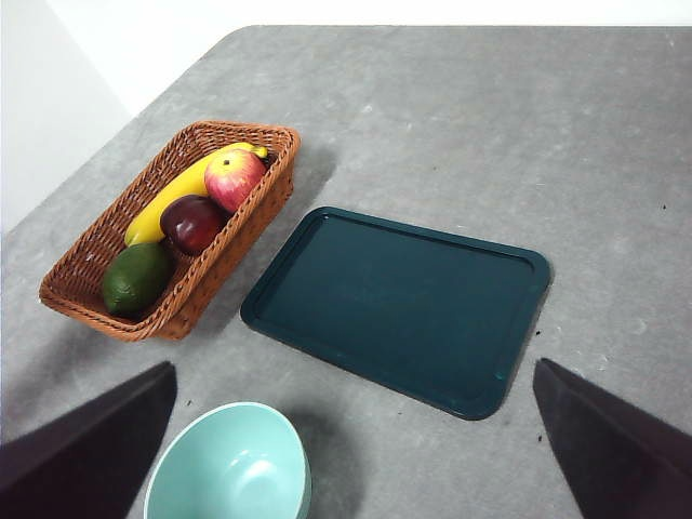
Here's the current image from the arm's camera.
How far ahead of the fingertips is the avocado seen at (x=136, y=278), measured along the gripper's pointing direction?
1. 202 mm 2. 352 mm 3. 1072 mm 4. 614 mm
2
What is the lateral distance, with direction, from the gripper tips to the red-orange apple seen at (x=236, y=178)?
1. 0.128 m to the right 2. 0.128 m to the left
2
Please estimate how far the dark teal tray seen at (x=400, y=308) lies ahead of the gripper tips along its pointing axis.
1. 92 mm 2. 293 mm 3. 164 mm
2
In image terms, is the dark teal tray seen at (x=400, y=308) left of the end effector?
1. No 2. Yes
1
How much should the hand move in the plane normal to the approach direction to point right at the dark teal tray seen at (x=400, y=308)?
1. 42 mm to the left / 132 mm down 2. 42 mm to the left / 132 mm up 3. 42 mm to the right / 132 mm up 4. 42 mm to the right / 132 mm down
4
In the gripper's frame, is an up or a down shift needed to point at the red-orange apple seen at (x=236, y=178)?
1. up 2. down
2
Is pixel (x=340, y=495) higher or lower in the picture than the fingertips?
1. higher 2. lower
2
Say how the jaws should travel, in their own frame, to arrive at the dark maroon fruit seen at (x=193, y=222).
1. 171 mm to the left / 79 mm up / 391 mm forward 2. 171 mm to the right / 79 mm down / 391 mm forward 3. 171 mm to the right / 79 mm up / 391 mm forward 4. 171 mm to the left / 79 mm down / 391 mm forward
4
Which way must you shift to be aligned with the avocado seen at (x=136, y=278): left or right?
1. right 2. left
2
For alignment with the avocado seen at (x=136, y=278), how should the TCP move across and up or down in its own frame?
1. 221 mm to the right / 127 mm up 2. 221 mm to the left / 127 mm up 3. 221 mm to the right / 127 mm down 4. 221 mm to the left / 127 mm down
4
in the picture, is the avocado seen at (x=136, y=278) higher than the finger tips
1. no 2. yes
2
